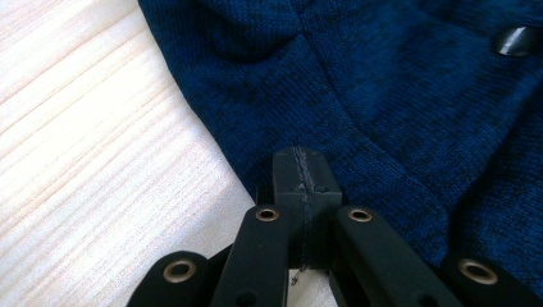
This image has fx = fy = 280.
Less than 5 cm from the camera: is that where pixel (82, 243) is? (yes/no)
No
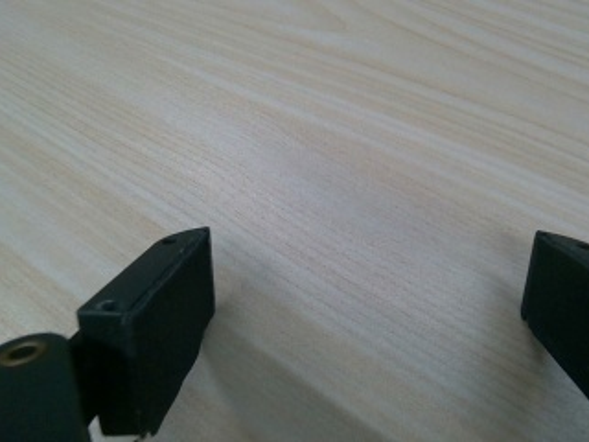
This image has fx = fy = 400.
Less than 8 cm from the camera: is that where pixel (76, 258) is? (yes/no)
No
